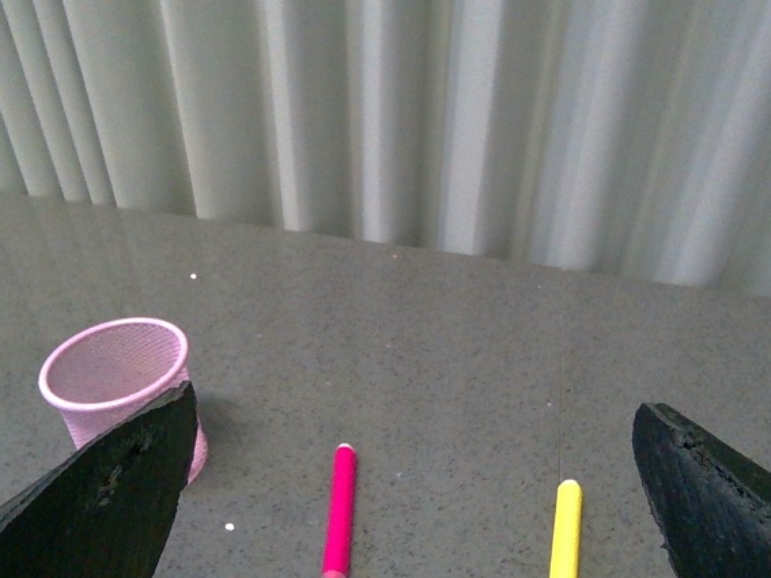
[INFO] offset from gripper axis to the yellow marker: 117 mm to the right, then 228 mm down.
[INFO] forward gap from the jaw tips along the approach axis to the yellow marker: 151 mm.
